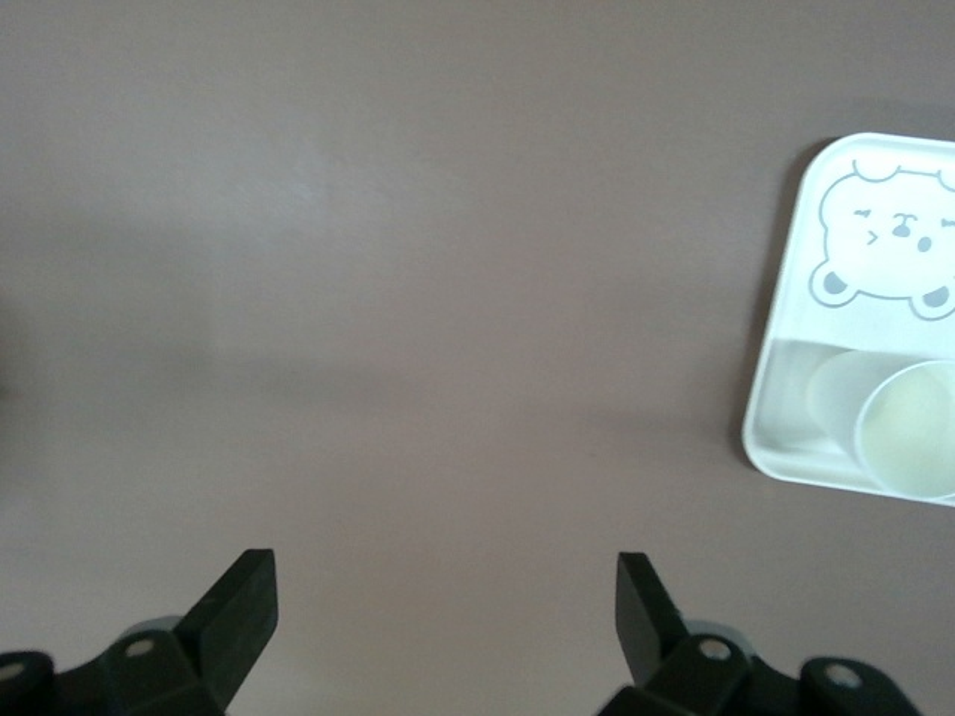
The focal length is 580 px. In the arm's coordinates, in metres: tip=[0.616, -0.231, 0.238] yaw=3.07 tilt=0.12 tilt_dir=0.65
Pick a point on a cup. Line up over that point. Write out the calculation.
Cup: at (857, 399)
Going straight down, the gripper lands at: (499, 395)
Offset right in the image ≈ 0.200 m
Offset up in the image ≈ 0.014 m
Image right, in the arm's axes = (cos(yaw), sin(yaw)) = (cos(3.07), sin(3.07)) = (-0.997, 0.072)
Image up, in the arm's axes = (-sin(yaw), cos(yaw)) = (-0.072, -0.997)
Move = offset right · image right + offset up · image up = 0.200 · (-0.997, 0.072) + 0.014 · (-0.072, -0.997) = (-0.200, 0.000) m
Goal = tip + move = (0.616, -0.231) + (-0.200, 0.000) = (0.416, -0.231) m
Distance to move = √((-0.200)² + 0.000²) = 0.200 m
Lined up already (within 0.02 m)? 0.200 ≥ 0.02, so no
